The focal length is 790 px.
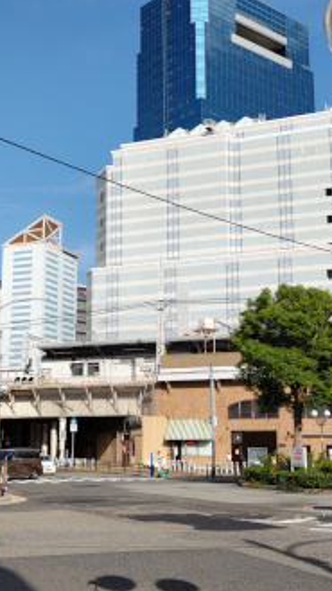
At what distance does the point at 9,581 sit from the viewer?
12344 millimetres

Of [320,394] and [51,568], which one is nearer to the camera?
[51,568]

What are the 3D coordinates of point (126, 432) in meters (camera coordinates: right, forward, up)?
(-3.82, 76.89, -13.14)

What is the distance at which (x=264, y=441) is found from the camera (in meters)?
66.1

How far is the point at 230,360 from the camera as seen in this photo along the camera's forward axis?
218 ft

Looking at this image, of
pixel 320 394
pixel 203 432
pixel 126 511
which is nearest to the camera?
pixel 126 511

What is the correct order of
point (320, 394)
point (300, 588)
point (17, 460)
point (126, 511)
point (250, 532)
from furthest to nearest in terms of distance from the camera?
1. point (17, 460)
2. point (320, 394)
3. point (126, 511)
4. point (250, 532)
5. point (300, 588)

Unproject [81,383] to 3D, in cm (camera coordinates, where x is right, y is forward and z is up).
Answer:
(-788, 7421, -820)

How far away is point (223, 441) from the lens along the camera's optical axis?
6576cm

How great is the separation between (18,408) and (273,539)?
203ft

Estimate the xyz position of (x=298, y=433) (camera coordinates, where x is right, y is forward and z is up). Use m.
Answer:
(6.59, 39.93, -6.87)

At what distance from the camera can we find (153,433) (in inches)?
2676

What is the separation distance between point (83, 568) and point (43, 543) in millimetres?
3588

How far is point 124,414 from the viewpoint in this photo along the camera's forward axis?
73.3 metres

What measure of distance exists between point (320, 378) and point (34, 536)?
24.7 m

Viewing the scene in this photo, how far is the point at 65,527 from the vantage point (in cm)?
1991

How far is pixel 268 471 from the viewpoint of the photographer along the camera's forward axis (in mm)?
37729

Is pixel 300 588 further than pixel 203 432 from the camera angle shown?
No

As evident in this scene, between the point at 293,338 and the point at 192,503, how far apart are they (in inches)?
575

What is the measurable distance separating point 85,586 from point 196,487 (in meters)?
27.6

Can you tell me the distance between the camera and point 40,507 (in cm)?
2672

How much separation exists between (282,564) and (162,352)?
63.1 metres

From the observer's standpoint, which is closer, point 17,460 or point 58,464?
point 17,460
